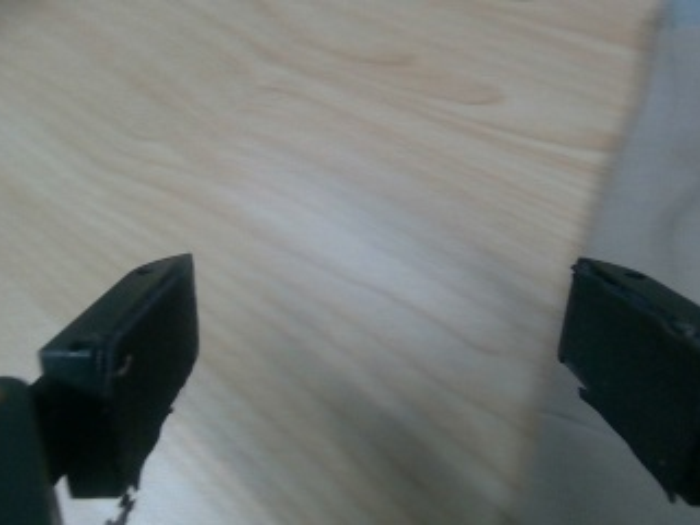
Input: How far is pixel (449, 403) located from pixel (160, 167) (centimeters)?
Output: about 14.0 centimeters
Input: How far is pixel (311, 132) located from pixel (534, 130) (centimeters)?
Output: about 8.5 centimeters
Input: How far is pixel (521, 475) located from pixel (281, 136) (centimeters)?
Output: about 14.4 centimeters
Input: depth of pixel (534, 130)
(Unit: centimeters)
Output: about 18.1 centimeters
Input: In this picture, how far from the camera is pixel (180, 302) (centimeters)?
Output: about 8.8 centimeters
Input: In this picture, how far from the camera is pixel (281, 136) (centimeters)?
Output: about 19.0 centimeters
